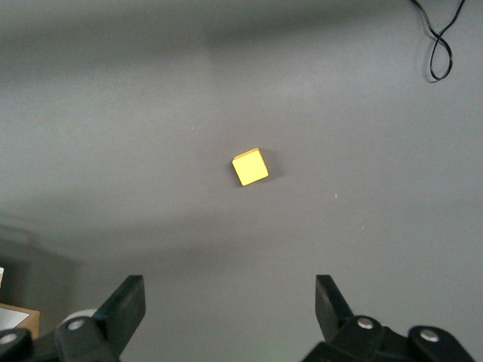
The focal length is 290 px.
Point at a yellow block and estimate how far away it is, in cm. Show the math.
Position in the image: (249, 164)
Edges: (244, 153), (256, 180)
Size in the image = √((256 − 244)² + (180 − 153)²) = 30 px
True size ≈ 5.3 cm
Depth = focal length × true size ÷ size in the image = 290 × 5.3 ÷ 30 = 51.2 cm
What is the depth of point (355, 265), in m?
0.61
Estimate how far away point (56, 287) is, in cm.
64.6
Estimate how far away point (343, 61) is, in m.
0.53
